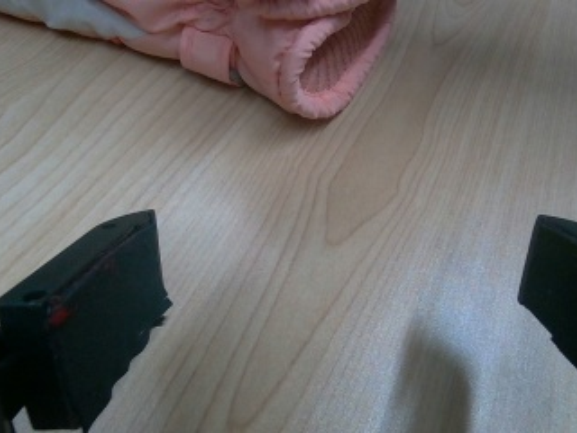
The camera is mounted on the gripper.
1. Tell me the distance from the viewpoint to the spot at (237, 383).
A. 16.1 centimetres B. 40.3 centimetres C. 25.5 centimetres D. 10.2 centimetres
D
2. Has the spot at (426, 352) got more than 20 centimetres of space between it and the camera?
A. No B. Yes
A
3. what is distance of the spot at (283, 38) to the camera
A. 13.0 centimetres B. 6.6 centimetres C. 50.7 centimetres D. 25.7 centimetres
A
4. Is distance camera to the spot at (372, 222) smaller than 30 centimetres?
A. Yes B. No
A
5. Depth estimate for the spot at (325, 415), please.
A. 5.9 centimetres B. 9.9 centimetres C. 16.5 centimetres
B
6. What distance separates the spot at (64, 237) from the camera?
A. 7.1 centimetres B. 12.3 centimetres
B
